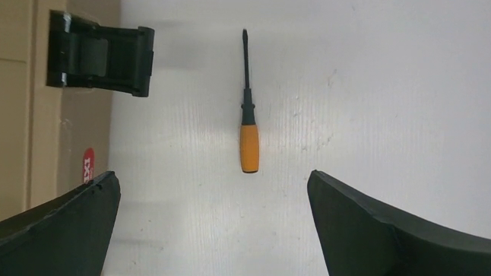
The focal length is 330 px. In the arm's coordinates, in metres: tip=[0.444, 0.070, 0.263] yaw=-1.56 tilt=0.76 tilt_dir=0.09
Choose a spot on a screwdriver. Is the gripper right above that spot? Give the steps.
Screwdriver: pixel (248, 137)
Where the gripper would land: (232, 122)
Gap right in the picture: about 0.019 m
Gap up in the picture: about -0.015 m
Picture right, in the arm's axes = (cos(yaw), sin(yaw)) = (cos(-1.56), sin(-1.56)) = (0.011, -1.000)
Picture up, in the arm's axes = (-sin(yaw), cos(yaw)) = (1.000, 0.011)
Move = gap right * picture right + gap up * picture up = 0.019 * (0.011, -1.000) + (-0.015) * (1.000, 0.011) = (-0.015, -0.019) m
Target = tip + move = (0.444, 0.070) + (-0.015, -0.019) = (0.429, 0.051) m
Length of the move = sqrt((-0.015)^2 + (-0.019)^2) = 0.024 m
Lined up (within 0.02 m)? 0.024 >= 0.02, so no
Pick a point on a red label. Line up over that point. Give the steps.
Red label: pixel (87, 158)
Where the gripper would land: (232, 122)
Gap right in the picture: about -0.144 m
Gap up in the picture: about -0.030 m
Picture right, in the arm's axes = (cos(yaw), sin(yaw)) = (cos(-1.56), sin(-1.56)) = (0.011, -1.000)
Picture up, in the arm's axes = (-sin(yaw), cos(yaw)) = (1.000, 0.011)
Move = gap right * picture right + gap up * picture up = -0.144 * (0.011, -1.000) + (-0.030) * (1.000, 0.011) = (-0.032, 0.144) m
Target = tip + move = (0.444, 0.070) + (-0.032, 0.144) = (0.412, 0.214) m
Length of the move = sqrt((-0.032)^2 + 0.144^2) = 0.148 m
Lined up before moving (within 0.02 m)? 0.148 >= 0.02, so no
